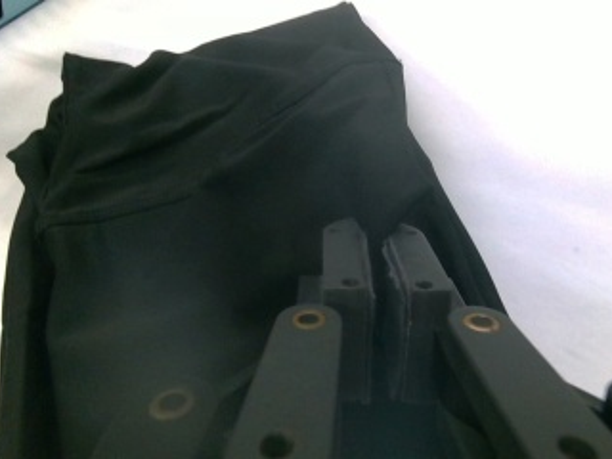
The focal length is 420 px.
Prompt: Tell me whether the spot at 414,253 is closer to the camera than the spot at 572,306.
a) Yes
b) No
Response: a) Yes

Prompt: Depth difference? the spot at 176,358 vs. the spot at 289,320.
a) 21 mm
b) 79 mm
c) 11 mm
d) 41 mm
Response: b) 79 mm

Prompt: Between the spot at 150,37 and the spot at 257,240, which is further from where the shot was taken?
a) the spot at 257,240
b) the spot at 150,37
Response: b) the spot at 150,37

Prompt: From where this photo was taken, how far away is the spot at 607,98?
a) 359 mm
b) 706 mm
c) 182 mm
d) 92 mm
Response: c) 182 mm

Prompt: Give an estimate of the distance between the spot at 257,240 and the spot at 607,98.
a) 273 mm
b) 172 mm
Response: b) 172 mm

